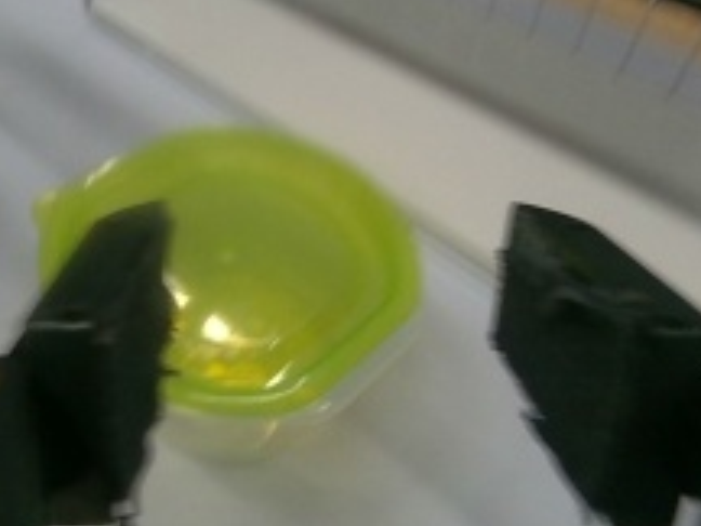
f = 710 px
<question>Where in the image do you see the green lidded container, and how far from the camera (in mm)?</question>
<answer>(277,264), 207 mm</answer>
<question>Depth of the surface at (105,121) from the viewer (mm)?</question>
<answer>322 mm.</answer>
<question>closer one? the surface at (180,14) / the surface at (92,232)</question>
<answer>The surface at (92,232).</answer>
